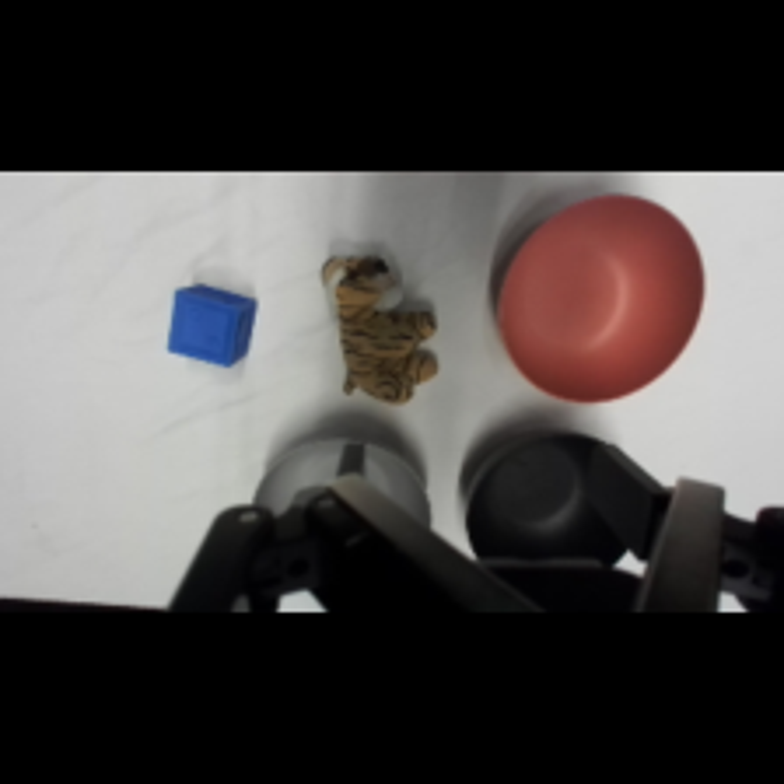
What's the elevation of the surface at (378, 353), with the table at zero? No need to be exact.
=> 3 inches
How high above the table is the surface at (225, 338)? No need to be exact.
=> 2 inches
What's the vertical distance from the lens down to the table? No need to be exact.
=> 17 inches
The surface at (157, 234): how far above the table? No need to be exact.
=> 0 inches
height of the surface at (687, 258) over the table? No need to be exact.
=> 2 inches
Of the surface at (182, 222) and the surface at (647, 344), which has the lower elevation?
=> The surface at (182, 222)
